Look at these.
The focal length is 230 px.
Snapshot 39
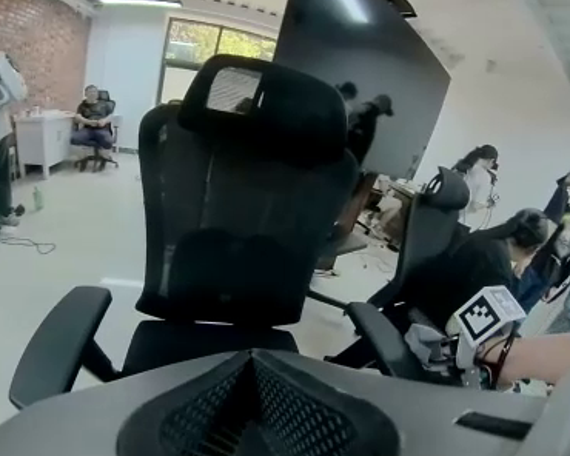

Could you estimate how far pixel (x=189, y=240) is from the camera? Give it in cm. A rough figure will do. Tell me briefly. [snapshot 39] That's 50 cm.
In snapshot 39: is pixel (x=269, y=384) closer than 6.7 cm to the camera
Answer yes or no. no
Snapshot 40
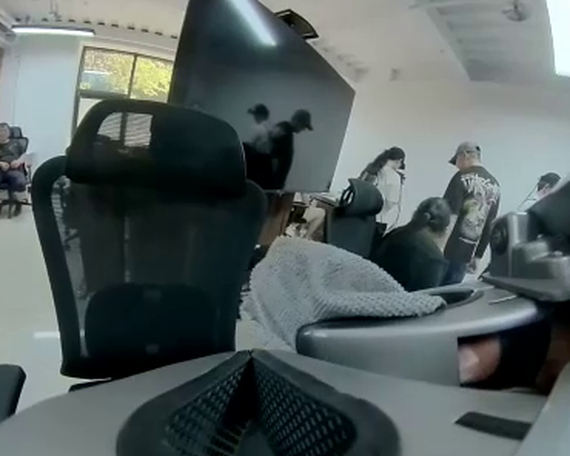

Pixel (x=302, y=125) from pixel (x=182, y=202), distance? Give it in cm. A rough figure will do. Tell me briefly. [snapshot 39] approx 30 cm
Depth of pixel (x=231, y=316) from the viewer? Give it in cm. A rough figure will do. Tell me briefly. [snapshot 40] Maybe 56 cm.
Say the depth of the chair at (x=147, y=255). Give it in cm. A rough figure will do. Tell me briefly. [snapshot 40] The depth is 43 cm.
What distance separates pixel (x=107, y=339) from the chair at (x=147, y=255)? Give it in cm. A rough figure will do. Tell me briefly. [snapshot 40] Around 22 cm.
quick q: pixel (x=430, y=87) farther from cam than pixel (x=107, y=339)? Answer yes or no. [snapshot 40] yes
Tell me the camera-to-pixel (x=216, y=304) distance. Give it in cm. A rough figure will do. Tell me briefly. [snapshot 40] Approximately 53 cm.
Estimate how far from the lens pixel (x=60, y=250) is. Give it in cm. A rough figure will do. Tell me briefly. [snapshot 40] Close to 32 cm.
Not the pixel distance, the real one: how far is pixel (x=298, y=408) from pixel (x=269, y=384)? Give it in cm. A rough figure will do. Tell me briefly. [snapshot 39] About 2 cm apart.
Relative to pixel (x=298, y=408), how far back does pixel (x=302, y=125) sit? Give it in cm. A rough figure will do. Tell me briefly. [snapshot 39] Pixel (x=302, y=125) is 38 cm farther back.
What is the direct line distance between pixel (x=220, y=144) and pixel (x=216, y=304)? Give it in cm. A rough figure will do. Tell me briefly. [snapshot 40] 37 cm or so.
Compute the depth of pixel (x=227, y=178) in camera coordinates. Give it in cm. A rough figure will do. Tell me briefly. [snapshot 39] Maybe 48 cm.
